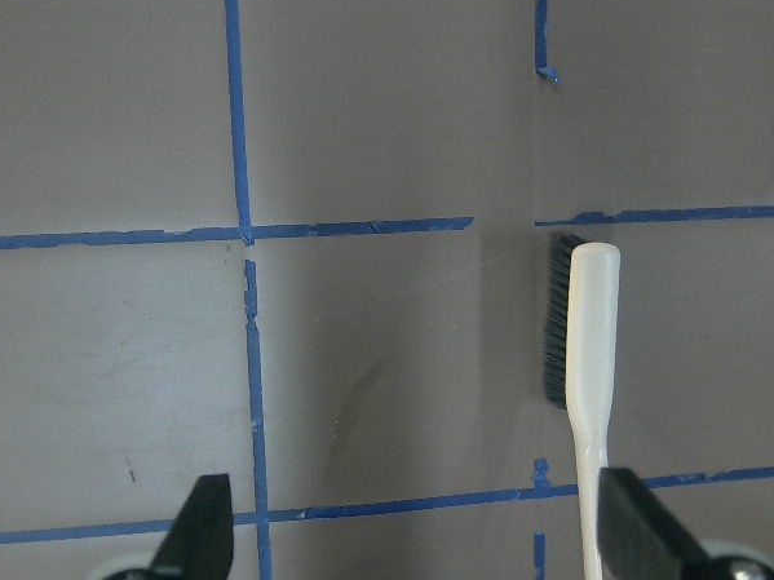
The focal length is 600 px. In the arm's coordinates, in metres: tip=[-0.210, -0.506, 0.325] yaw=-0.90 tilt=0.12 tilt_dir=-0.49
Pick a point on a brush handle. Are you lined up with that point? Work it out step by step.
Brush handle: pixel (595, 262)
Going straight down, the gripper lands at: (338, 316)
Gap right in the image ≈ 0.194 m
Gap up in the image ≈ 0.042 m
Image right, in the arm's axes = (cos(yaw), sin(yaw)) = (cos(-0.90), sin(-0.90)) = (0.622, -0.783)
Image up, in the arm's axes = (-sin(yaw), cos(yaw)) = (0.783, 0.622)
Move = gap right × image right + gap up × image up = 0.194 × (0.622, -0.783) + 0.042 × (0.783, 0.622) = (0.154, -0.126) m
Target = tip + move = (-0.210, -0.506) + (0.154, -0.126) = (-0.056, -0.632) m
Length of the move = √(0.154² + (-0.126)²) = 0.199 m
Lined up (within 0.02 m)? 0.199 ≥ 0.02, so no
